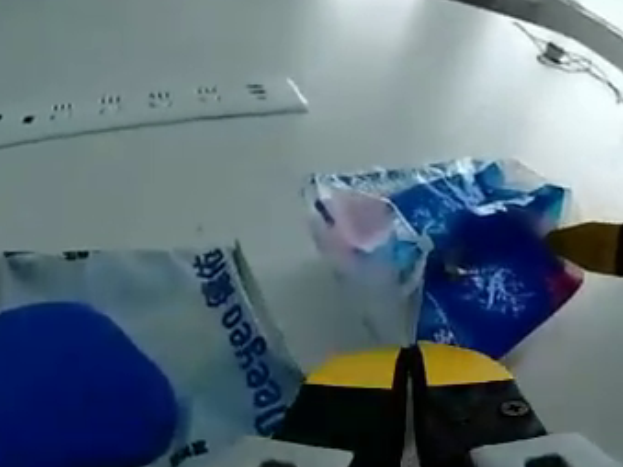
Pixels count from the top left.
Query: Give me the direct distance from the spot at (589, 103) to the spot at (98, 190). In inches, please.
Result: Roughly 29.8 in.
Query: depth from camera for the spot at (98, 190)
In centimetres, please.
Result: Roughly 20.8 cm.
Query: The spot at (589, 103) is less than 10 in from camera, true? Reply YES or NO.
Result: NO.
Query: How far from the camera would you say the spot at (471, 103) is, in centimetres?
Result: Roughly 40.0 cm.
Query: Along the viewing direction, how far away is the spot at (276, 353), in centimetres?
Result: Roughly 14.2 cm.
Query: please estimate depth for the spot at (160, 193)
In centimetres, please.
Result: Roughly 21.7 cm.
